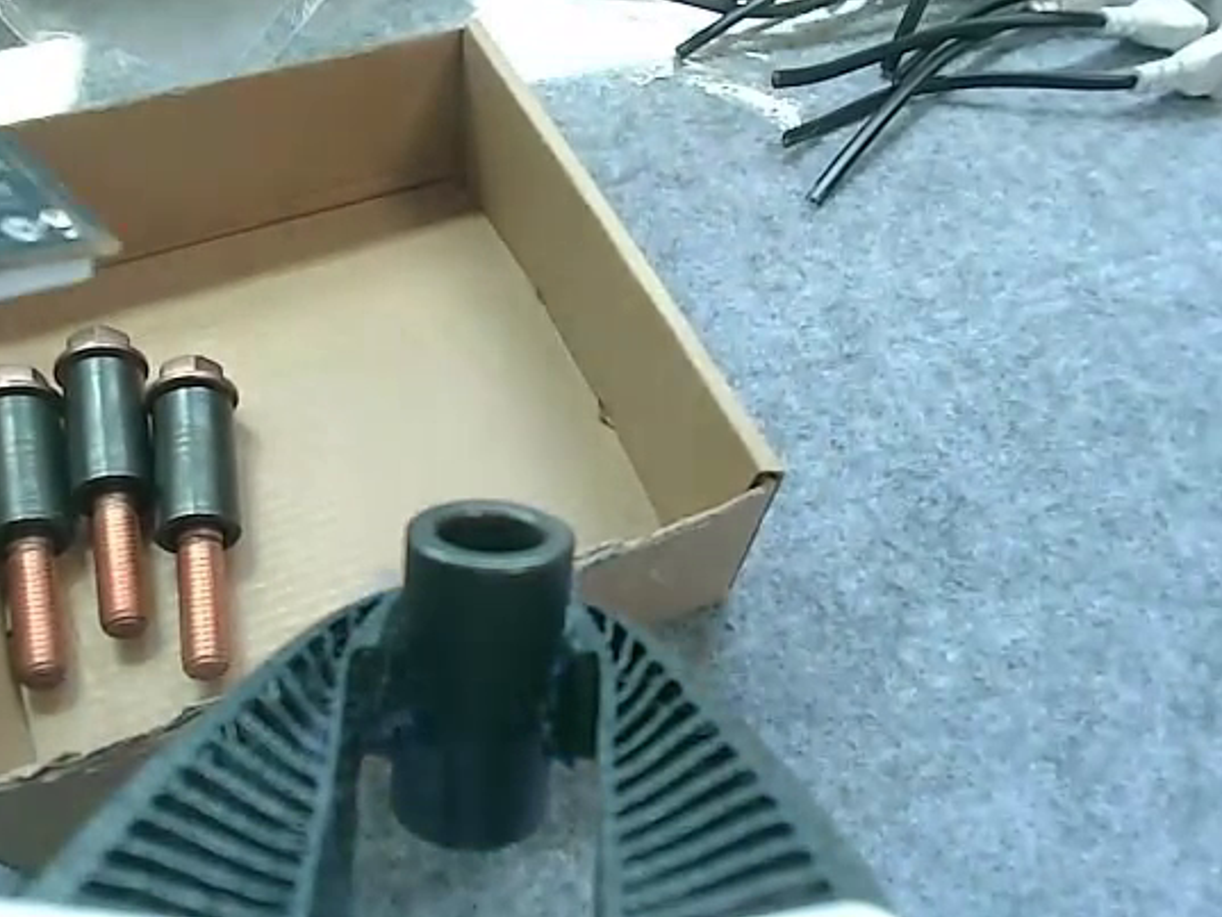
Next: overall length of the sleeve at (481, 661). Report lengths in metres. approximately 0.040m
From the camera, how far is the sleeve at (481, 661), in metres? approximately 0.111m
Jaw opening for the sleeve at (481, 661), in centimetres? approximately 1.9cm
